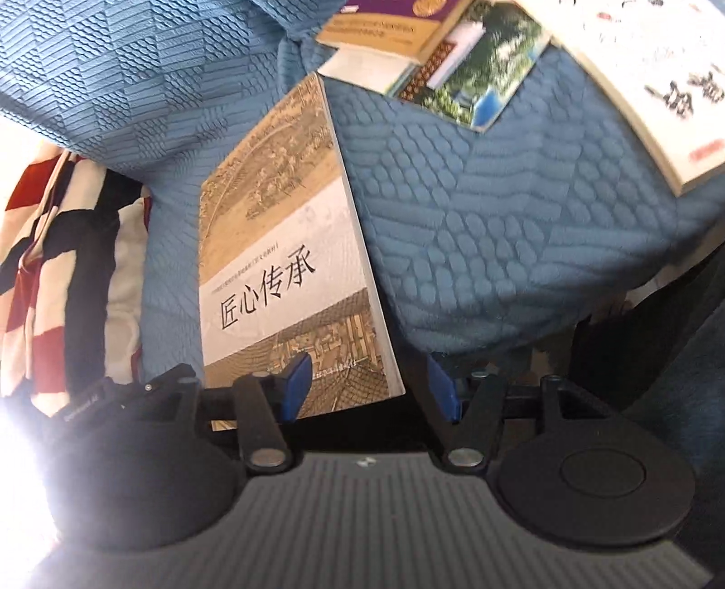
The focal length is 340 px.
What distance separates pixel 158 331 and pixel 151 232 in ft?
0.51

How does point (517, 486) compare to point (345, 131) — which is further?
point (345, 131)

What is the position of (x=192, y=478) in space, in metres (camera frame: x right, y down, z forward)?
(-0.032, 0.035, 0.048)

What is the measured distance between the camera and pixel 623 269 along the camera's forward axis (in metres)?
0.12

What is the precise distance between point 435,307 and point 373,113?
15.1cm

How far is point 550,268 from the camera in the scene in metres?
0.14

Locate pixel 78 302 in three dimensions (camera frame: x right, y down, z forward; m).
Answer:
(-0.401, 0.021, 0.338)

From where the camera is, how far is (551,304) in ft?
0.47

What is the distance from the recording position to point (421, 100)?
19.9cm

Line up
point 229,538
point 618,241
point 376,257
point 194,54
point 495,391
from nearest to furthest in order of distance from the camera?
point 229,538 < point 495,391 < point 618,241 < point 376,257 < point 194,54

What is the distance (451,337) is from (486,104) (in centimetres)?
13.8

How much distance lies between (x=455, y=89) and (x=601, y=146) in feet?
0.34

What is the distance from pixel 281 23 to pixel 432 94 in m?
0.22

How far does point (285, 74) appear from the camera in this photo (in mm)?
305

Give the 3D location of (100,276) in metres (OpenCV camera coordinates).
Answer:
(-0.388, -0.016, 0.375)

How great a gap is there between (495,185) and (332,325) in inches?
4.37

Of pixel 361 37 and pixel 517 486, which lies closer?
pixel 517 486

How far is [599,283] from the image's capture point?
0.13m

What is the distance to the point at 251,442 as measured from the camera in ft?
0.20

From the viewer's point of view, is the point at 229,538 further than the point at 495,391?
No

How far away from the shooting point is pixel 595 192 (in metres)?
0.13

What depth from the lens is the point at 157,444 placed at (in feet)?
0.18

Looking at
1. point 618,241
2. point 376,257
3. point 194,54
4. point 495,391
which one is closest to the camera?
point 495,391
